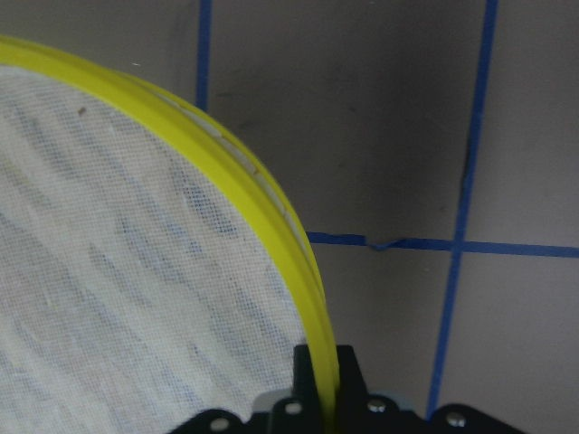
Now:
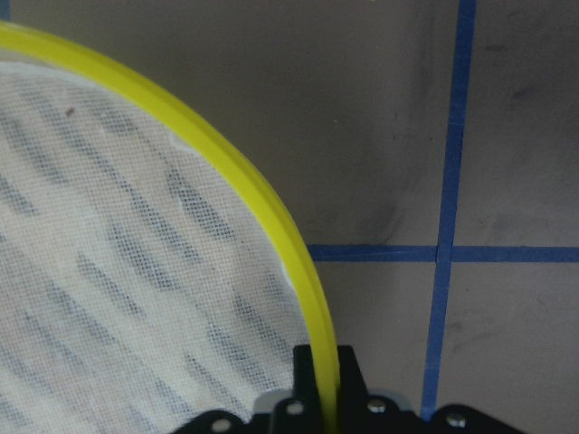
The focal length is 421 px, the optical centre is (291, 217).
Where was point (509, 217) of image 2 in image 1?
hidden
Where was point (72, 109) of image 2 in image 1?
moved
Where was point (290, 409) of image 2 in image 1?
on the gripper
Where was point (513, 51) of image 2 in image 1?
[234, 96]
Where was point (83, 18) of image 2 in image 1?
out of view
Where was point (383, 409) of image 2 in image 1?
on the gripper
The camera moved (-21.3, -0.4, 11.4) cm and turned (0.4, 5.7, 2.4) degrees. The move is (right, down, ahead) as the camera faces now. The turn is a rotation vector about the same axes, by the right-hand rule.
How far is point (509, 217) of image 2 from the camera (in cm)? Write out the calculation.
In image 1: hidden, so can't triangulate
Depth by eye ~ 25.3 cm
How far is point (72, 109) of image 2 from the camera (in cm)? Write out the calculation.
In image 1: it moved, so can't triangulate
Depth by eye ~ 17.2 cm
